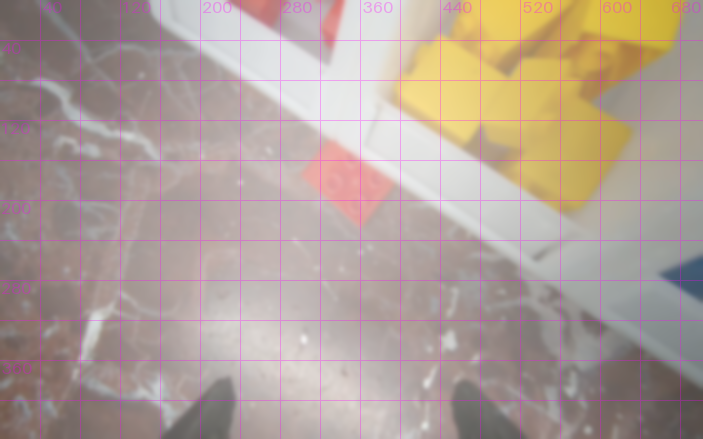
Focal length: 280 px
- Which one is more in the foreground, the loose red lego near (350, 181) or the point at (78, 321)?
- the loose red lego near (350, 181)
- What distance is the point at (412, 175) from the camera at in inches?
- 5.2 inches
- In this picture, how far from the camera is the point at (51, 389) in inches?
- 6.8 inches
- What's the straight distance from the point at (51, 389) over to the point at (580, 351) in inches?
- 12.8 inches
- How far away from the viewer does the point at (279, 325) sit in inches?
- 6.5 inches
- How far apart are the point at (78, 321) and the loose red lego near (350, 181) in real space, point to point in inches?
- 7.8 inches
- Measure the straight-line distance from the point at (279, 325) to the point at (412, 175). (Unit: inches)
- 4.4 inches
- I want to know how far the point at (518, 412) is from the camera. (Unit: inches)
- 6.0 inches
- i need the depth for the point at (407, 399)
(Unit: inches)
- 6.2 inches
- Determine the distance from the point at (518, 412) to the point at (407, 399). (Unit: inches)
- 2.3 inches
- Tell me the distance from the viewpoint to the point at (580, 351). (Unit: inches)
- 6.0 inches
